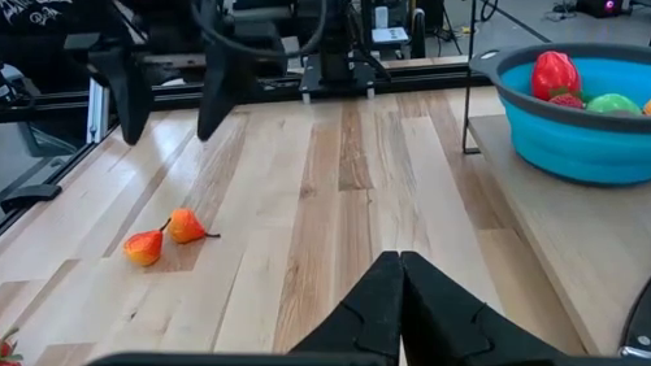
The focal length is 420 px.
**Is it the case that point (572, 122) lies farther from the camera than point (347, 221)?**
no

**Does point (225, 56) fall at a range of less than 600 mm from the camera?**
yes

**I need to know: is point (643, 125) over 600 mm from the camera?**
no

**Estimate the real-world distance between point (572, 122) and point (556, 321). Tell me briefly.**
distance from point (572, 122) to point (556, 321) is roughly 149 mm

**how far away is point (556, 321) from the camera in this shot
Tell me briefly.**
The scene depth at point (556, 321) is 296 mm.

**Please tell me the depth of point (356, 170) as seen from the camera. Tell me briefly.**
Along the camera's viewing axis, point (356, 170) is 510 mm out.

